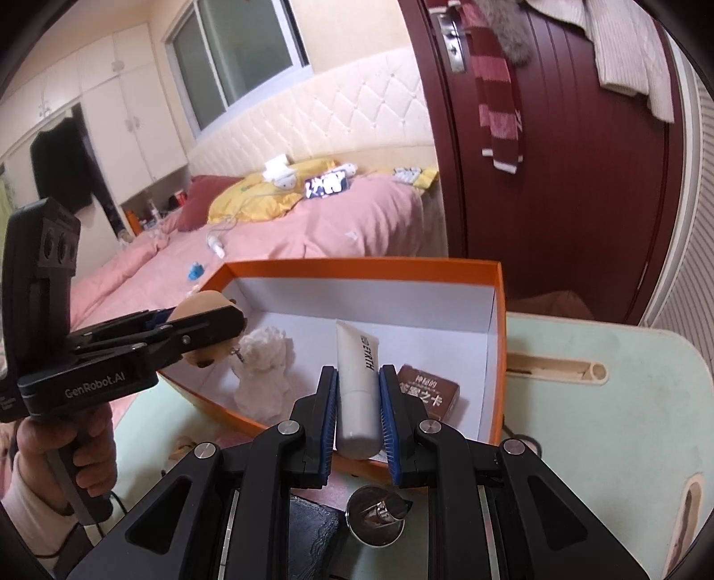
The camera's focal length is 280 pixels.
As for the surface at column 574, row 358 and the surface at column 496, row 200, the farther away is the surface at column 496, row 200.
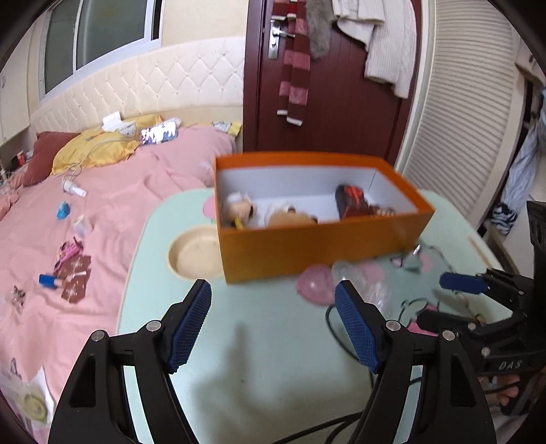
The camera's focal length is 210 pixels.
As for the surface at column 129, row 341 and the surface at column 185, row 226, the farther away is the surface at column 185, row 226.
